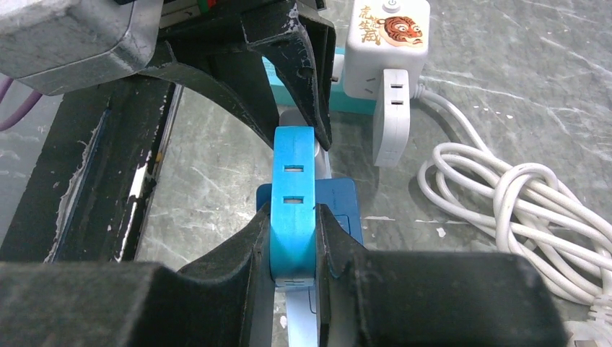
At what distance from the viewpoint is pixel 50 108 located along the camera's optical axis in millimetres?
334

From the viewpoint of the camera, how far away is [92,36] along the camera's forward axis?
0.07 m

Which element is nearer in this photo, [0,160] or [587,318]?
[587,318]

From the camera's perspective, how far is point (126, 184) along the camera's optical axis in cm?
29.6

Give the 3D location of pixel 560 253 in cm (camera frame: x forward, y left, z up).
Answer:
(22.4, -18.0, -5.9)

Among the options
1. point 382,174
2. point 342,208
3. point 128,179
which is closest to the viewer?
point 342,208

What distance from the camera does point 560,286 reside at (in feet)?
0.72

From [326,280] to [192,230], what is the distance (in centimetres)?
23.3

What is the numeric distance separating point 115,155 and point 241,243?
0.28 meters

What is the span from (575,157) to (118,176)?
1.353ft

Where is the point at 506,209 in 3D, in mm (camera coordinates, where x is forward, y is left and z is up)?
(212, -133, -25)

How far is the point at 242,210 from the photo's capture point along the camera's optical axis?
0.28 m

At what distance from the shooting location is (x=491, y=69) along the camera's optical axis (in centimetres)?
30.4

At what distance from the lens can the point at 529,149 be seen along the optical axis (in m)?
0.27

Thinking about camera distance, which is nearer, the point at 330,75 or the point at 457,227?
the point at 330,75

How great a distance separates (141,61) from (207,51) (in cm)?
7.6

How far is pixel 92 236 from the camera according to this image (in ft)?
0.92

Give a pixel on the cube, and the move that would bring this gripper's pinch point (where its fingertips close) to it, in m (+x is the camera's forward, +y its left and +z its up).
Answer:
(386, 43), offset (0.064, -0.057, 0.106)
